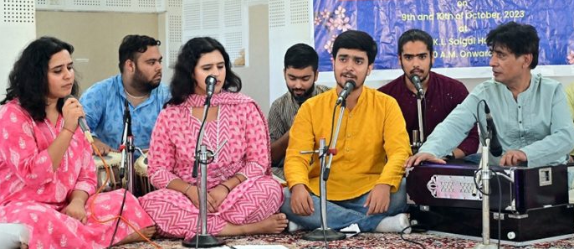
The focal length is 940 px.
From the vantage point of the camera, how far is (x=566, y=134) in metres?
5.28

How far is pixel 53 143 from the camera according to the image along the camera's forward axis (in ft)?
15.4

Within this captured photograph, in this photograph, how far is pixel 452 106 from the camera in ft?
20.0

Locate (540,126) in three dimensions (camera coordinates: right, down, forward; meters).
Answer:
(1.45, 0.01, 5.39)

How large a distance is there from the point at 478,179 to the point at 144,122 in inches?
103

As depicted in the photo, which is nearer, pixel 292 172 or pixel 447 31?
pixel 292 172

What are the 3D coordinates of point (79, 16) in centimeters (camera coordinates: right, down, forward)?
(-204, -106, 931)

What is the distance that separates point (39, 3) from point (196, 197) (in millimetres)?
4410

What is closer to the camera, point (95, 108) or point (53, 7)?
point (95, 108)

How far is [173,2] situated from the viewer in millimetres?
9334

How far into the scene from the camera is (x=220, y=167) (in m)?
5.41

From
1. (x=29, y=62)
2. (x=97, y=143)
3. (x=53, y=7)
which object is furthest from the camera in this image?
(x=53, y=7)

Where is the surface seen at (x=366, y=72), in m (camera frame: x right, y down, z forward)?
(0.47, -0.30, 5.50)

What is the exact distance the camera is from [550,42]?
6777 mm

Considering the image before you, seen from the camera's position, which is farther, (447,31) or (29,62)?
(447,31)

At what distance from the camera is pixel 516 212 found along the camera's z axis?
15.8ft

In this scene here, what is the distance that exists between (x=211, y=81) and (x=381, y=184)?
3.95ft

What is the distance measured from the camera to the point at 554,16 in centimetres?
675

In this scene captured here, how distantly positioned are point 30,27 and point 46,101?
170 centimetres

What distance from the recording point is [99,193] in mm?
5166

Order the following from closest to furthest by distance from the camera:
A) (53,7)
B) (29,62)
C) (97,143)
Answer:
(29,62) < (97,143) < (53,7)

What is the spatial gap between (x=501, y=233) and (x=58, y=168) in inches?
91.7

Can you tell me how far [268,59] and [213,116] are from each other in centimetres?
364
